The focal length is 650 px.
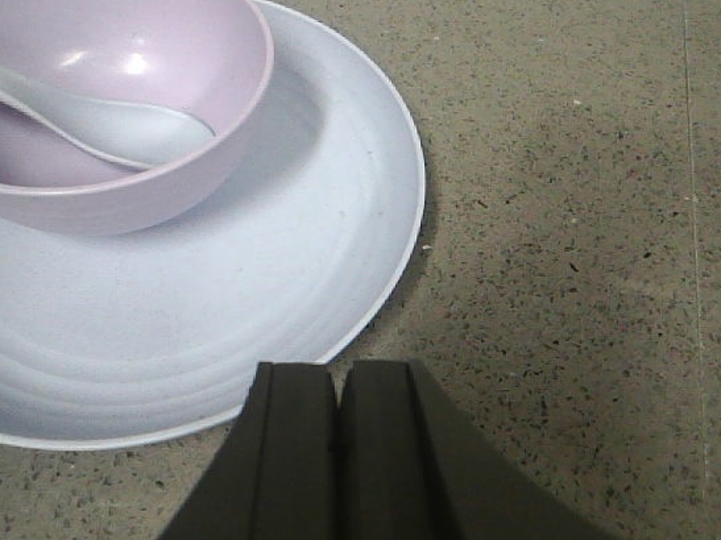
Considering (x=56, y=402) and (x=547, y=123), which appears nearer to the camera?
(x=56, y=402)

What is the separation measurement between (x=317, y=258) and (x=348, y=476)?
0.559 feet

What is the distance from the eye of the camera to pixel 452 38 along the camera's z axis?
0.344 metres

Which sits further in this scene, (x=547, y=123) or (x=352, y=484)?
(x=547, y=123)

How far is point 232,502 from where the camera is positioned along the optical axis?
3.04 inches

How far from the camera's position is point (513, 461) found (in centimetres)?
22.3

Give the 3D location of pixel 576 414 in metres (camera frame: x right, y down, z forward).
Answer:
(0.075, 0.050, 0.235)

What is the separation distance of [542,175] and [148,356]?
0.605 ft

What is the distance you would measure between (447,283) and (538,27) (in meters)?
0.181

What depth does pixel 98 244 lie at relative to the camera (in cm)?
24.9

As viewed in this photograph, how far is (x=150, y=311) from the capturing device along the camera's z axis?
0.775 ft

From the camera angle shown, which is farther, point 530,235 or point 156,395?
point 530,235

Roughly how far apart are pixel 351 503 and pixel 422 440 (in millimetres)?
16

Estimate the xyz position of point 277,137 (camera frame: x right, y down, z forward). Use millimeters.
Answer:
(-37, -59, 286)

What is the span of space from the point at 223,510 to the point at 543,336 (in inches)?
7.62

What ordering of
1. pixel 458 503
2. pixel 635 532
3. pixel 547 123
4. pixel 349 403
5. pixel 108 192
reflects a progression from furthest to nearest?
pixel 547 123, pixel 635 532, pixel 108 192, pixel 349 403, pixel 458 503

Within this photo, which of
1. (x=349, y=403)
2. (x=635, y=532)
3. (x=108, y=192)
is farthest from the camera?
(x=635, y=532)

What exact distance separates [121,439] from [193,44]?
0.172 meters

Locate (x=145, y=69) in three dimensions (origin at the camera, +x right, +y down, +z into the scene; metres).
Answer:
(-0.096, -0.090, 0.284)

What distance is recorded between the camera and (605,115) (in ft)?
1.051

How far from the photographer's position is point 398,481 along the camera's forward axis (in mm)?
86

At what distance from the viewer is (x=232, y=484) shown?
0.081 metres

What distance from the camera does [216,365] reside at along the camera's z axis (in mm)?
223
